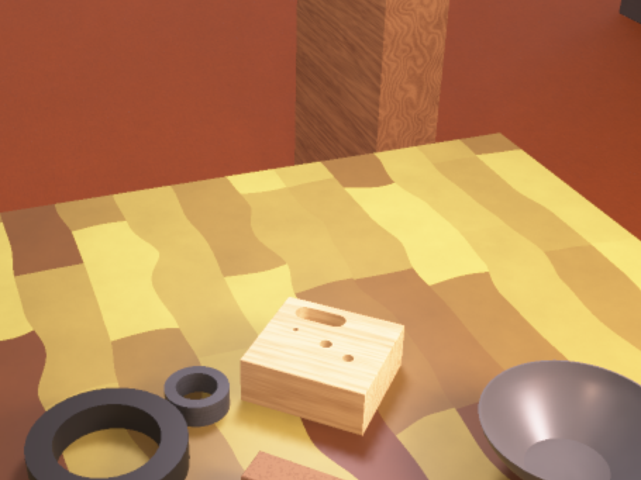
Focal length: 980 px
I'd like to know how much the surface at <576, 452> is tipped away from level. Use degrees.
0
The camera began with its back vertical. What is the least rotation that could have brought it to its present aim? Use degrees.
31
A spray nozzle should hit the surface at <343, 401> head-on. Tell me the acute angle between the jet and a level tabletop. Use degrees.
0
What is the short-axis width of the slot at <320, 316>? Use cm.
1.7
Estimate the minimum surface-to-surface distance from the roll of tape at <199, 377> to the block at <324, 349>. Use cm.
0.9
